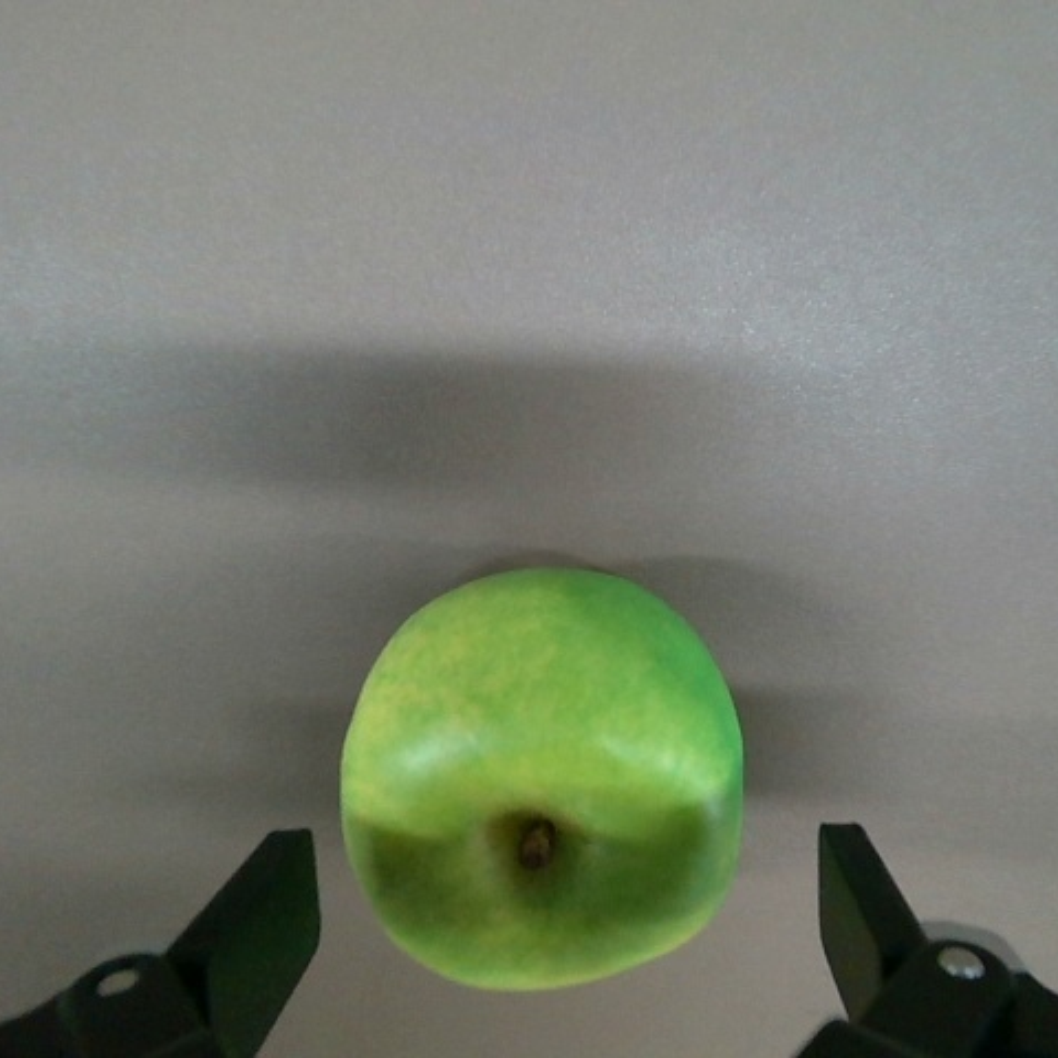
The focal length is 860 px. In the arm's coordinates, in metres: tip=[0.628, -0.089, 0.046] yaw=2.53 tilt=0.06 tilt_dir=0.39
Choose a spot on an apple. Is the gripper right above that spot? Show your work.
Apple: pixel (543, 754)
Spot straight below the gripper: (568, 842)
Gap right in the picture: about -0.003 m
Gap up in the picture: about 0.025 m
Picture right, in the arm's axes = (cos(yaw), sin(yaw)) = (cos(2.53), sin(2.53)) = (-0.819, 0.574)
Picture up, in the arm's axes = (-sin(yaw), cos(yaw)) = (-0.574, -0.819)
Move = gap right * picture right + gap up * picture up = -0.003 * (-0.819, 0.574) + 0.025 * (-0.574, -0.819) = (-0.012, -0.022) m
Goal = tip + move = (0.628, -0.089) + (-0.012, -0.022) = (0.616, -0.111) m
Length of the move = sqrt((-0.012)^2 + (-0.022)^2) = 0.025 m
Lined up (within 0.02 m)? 0.025 >= 0.02, so no
